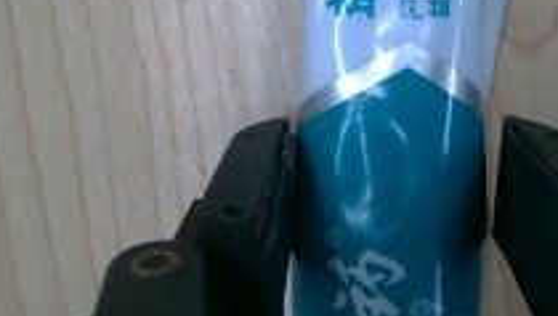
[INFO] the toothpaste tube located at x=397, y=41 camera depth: 3.1 inches.
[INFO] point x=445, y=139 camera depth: 3.1 inches.
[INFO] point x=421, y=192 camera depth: 3.1 inches.
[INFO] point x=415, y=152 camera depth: 3.1 inches.
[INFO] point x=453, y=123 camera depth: 3.1 inches.
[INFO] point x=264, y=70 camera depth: 4.5 inches.
